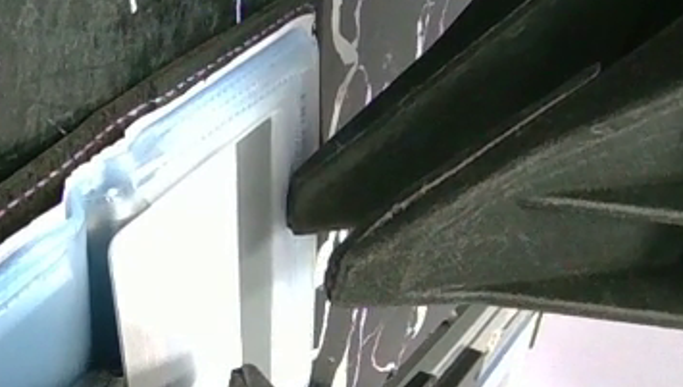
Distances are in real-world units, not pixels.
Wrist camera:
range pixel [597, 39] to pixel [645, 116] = 29 mm.
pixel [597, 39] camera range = 168 mm.
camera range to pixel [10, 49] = 106 mm.
